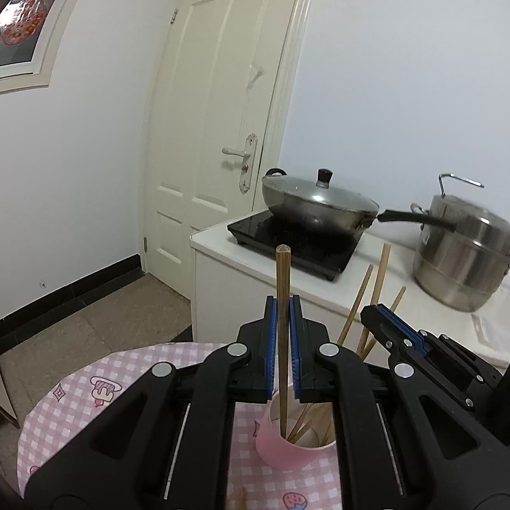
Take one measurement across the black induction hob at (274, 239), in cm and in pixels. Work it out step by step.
Real size ≈ 28.3 cm
Opposite edges: (227, 228), (350, 258)
Apparent size = √((350 - 227)² + (258 - 228)²) = 127 px
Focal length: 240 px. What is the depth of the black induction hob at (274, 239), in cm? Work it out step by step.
Distance = focal length · real size / apparent size = 240 · 28.3 / 127 = 53.5 cm
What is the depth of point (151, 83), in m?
1.078
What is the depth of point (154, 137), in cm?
118.3
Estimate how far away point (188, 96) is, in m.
1.008
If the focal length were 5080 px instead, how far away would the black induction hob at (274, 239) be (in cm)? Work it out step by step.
Distance = focal length · real size / apparent size = 5080 · 28.3 / 127 = 1132.0 cm
